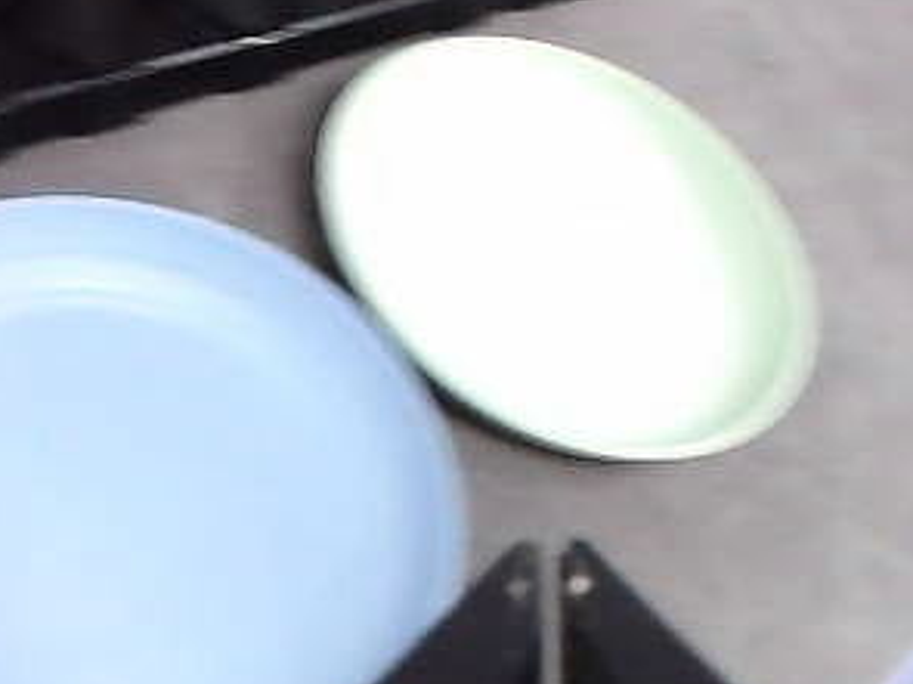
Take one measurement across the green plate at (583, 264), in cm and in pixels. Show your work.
True size ~ 20.1 cm
Edge pixels: (382, 62), (754, 434)
Size in the image = sqrt((754 - 382)**2 + (434 - 62)**2) = 526 px
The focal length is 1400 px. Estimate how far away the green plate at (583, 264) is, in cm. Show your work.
Distance from the camera = focal length * true size / size in the image = 1400 * 20.1 / 526 = 53.5 cm
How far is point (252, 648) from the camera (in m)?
0.389
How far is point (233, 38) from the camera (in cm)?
50.7
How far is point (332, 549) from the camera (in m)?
0.417
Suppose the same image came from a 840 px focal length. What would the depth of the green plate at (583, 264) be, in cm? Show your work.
Distance from the camera = focal length * true size / size in the image = 840 * 20.1 / 526 = 32.1 cm
